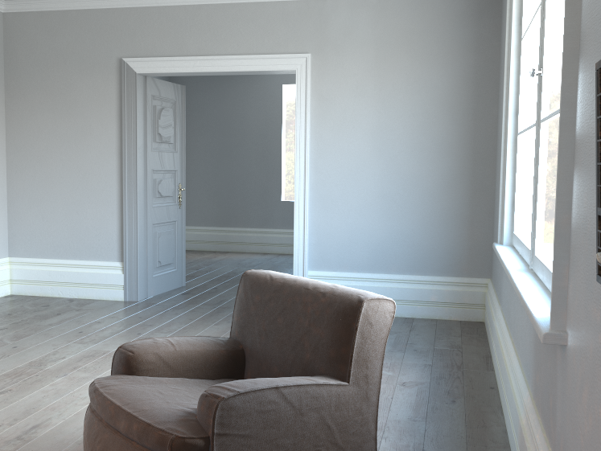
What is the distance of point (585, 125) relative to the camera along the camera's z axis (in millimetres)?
1881

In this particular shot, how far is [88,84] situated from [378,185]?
280 centimetres

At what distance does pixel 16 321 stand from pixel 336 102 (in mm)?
3156

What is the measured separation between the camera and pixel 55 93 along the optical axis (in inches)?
259

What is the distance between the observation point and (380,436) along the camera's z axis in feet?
10.9

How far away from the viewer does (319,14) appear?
6009 mm

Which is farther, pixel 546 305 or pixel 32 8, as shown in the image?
pixel 32 8

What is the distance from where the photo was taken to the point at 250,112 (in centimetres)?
1034

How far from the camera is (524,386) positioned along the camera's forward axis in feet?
9.79

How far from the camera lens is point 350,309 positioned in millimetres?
2499

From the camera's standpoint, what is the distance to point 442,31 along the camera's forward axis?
19.1 feet

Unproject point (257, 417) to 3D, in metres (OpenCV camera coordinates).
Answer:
(-0.14, 0.60, 2.23)

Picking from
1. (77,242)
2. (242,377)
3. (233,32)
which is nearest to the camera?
(242,377)

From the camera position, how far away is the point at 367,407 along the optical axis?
2.52 meters

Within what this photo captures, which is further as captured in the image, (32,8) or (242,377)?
(32,8)

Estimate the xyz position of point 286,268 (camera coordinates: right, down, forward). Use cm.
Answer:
(-18, 54, 879)

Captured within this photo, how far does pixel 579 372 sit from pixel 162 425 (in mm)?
1216

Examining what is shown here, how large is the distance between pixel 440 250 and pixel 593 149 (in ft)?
13.9

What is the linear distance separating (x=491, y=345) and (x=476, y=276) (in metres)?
1.11

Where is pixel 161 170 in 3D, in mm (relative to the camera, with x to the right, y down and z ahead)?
(-1344, -536, 6869)

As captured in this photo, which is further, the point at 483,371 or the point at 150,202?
the point at 150,202

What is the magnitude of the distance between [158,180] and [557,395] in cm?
519

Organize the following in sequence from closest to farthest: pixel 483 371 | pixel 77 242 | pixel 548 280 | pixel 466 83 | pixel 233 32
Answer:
pixel 548 280 → pixel 483 371 → pixel 466 83 → pixel 233 32 → pixel 77 242
